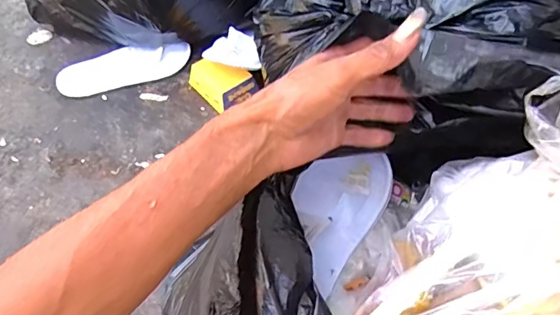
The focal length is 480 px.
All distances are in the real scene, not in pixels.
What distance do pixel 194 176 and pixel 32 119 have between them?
2.289 feet

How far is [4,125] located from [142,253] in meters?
0.715

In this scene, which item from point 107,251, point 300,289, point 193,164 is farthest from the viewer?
point 300,289

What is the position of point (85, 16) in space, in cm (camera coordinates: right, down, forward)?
(-36.8, -26.6, 89.9)

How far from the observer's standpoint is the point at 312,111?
0.324 metres

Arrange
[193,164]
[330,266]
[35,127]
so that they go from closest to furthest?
[193,164], [330,266], [35,127]

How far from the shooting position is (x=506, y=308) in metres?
0.289

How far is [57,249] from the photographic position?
0.899 ft

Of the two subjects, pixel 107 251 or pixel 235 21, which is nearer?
pixel 107 251

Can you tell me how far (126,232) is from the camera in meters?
0.289

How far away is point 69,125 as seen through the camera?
34.33 inches

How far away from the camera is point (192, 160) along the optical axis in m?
0.311

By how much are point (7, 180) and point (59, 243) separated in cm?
62.9

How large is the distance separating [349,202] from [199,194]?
0.310 m

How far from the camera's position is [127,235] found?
0.289 meters

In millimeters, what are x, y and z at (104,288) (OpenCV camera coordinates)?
(-106, 79, 283)

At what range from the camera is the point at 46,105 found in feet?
2.914

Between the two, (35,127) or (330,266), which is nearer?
(330,266)

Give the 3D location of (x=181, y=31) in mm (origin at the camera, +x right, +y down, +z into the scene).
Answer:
(-179, -230, 874)

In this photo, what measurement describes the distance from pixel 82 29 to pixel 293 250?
75.3 centimetres

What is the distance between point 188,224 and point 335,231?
0.281m

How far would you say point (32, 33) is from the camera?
979mm

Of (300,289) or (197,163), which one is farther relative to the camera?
(300,289)
